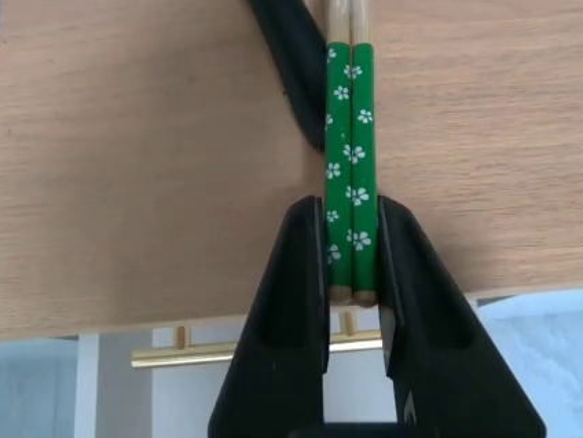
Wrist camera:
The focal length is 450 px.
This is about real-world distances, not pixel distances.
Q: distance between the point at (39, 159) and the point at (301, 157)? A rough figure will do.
9 cm.
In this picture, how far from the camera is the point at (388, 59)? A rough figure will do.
17 cm.
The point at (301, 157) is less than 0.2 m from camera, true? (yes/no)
Yes.
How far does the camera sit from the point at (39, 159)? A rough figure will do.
16 cm.
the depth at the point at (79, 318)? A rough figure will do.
15 cm.
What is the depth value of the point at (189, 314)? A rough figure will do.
15 cm.
